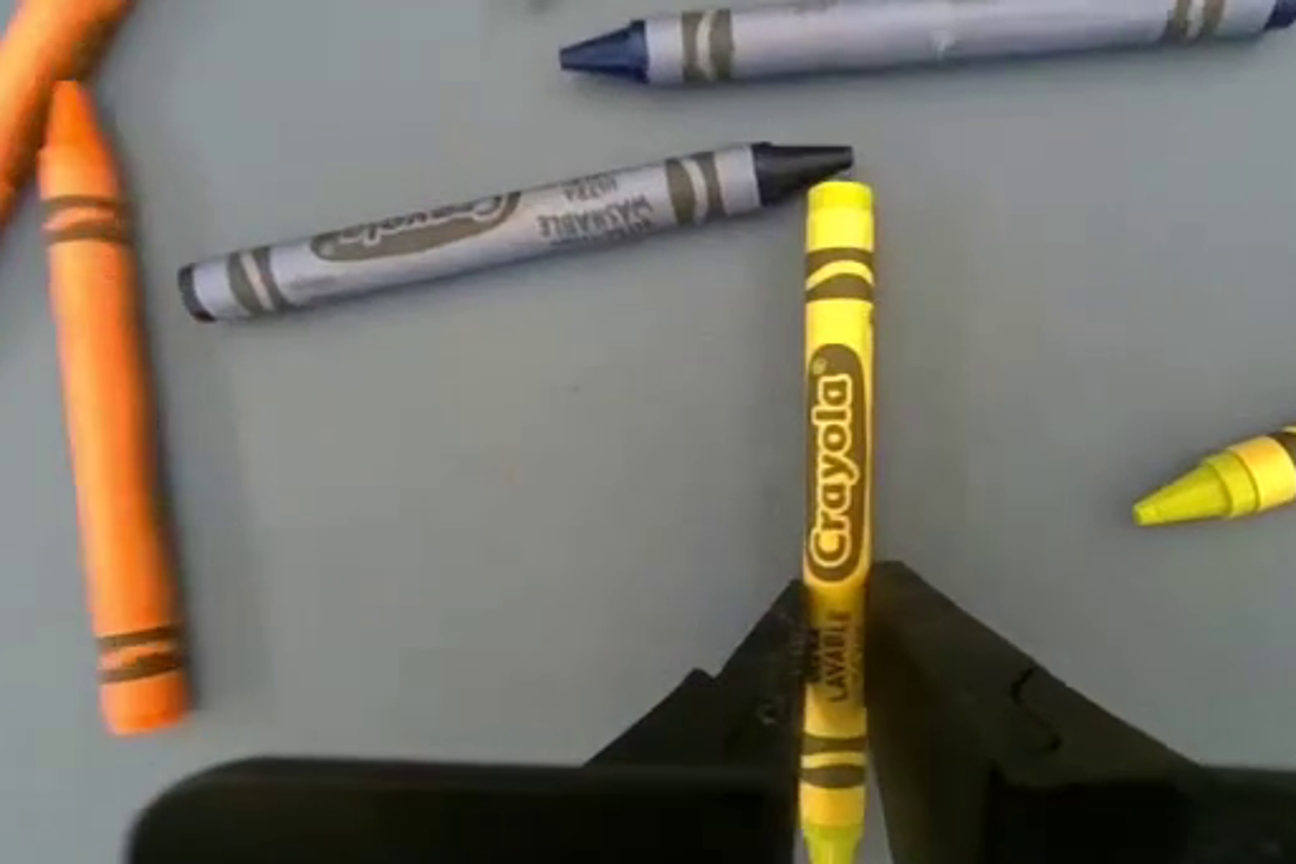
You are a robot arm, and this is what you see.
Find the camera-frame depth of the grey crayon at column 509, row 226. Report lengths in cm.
~10.0 cm.
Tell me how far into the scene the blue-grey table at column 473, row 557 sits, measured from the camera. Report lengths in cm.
~10.6 cm.
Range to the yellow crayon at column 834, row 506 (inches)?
~3.7 in.
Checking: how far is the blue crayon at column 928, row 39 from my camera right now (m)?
~0.098 m.
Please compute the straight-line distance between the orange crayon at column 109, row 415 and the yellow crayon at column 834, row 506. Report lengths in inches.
~3.7 in.
